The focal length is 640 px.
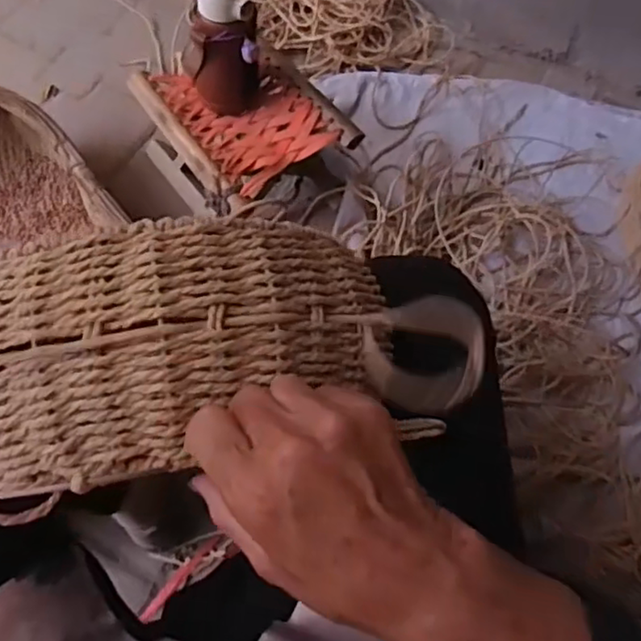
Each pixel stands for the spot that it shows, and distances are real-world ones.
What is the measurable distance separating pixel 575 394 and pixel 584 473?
0.375 ft

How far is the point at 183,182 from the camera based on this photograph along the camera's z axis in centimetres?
100.5

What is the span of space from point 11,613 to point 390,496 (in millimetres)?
271

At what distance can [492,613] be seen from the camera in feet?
0.924

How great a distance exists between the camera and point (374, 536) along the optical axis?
0.279 m

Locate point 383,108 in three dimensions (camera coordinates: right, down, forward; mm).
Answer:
(114, -387, 1126)

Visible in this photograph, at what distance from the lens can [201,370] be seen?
0.315 m

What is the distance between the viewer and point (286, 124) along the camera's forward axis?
90.2 cm

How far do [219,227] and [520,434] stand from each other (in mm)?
667

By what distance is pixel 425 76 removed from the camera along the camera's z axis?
1145mm

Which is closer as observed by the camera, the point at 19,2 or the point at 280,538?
the point at 280,538

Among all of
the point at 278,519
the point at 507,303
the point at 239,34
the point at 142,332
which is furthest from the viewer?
the point at 507,303

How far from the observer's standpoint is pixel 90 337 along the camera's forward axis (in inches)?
12.08

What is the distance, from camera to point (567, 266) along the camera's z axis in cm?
103.1

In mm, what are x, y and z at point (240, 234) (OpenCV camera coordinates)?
(-44, -48, 346)

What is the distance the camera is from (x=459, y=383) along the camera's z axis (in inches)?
13.80

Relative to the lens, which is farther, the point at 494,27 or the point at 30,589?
the point at 494,27

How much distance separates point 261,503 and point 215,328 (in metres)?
0.086

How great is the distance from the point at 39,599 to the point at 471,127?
0.972 meters

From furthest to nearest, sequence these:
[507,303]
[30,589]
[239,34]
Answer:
1. [507,303]
2. [239,34]
3. [30,589]

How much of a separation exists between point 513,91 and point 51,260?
1043 millimetres

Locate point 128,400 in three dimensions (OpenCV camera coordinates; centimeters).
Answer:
(-9.1, 3.6, 30.9)

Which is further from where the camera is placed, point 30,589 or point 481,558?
point 30,589
